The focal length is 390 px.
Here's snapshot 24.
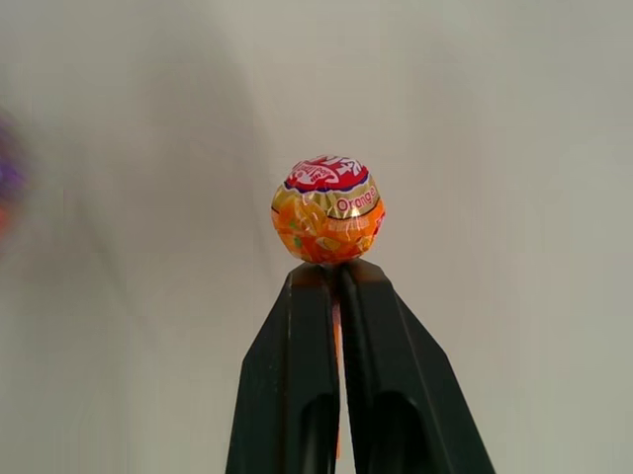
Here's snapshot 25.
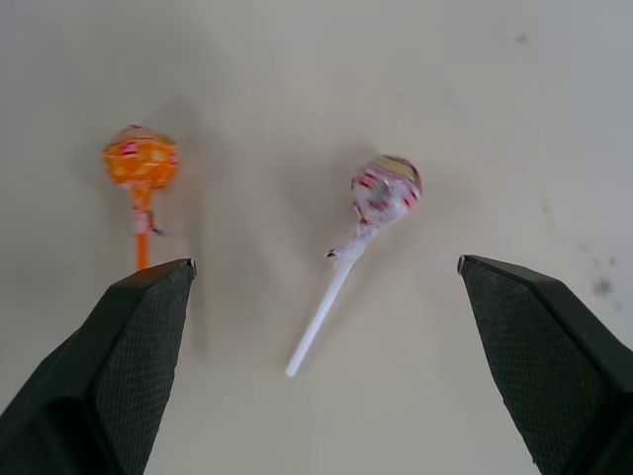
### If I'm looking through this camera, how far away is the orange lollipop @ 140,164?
Looks like 5.6 inches.

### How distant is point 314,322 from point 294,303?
Looks like 0.4 inches.

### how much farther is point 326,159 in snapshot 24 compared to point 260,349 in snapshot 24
Just about 1.1 inches.

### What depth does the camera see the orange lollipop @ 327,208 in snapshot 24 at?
Around 3.4 inches.

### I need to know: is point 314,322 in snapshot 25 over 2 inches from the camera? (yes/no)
yes

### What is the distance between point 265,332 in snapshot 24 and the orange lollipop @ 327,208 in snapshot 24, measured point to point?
~1.2 inches

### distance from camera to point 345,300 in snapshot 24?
3.1 inches.

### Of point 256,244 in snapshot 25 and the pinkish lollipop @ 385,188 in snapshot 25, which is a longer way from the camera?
Point 256,244 in snapshot 25 sits farther back.

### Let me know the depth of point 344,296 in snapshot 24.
3.2 inches from the camera.

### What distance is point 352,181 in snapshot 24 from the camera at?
Estimated at 3.5 inches.

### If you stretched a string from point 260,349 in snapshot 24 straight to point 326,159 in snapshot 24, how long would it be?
The distance is about 1.9 inches.

